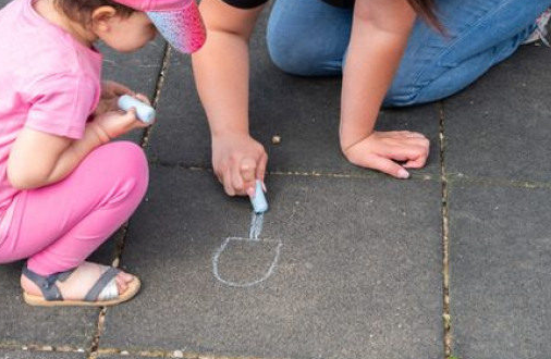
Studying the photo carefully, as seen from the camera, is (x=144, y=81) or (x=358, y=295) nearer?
(x=358, y=295)

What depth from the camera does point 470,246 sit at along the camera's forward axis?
9.46ft

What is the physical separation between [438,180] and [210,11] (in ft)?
2.27

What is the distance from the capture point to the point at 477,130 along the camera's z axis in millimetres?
3225

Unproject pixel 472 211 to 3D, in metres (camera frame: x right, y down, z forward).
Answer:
(0.46, 0.08, 2.98)

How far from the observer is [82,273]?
8.91ft

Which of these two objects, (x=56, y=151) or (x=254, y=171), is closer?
(x=56, y=151)

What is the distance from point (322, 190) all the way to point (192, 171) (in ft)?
1.08

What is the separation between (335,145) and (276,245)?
403 mm

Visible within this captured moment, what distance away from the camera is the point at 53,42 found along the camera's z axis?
2386 mm

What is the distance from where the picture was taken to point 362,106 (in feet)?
9.85

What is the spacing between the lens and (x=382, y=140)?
3078mm

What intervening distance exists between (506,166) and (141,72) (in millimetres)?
1007

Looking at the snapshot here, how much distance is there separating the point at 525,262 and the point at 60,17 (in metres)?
1.18

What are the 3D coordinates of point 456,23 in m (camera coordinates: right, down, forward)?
(0.46, -0.40, 3.18)

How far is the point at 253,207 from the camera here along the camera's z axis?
298 centimetres

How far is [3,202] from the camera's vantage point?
99.9 inches

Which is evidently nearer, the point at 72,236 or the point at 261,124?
the point at 72,236

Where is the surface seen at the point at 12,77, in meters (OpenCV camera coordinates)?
(-0.51, -0.20, 2.39)

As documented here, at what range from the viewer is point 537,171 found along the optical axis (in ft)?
10.1

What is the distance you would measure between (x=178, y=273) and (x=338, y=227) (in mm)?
396
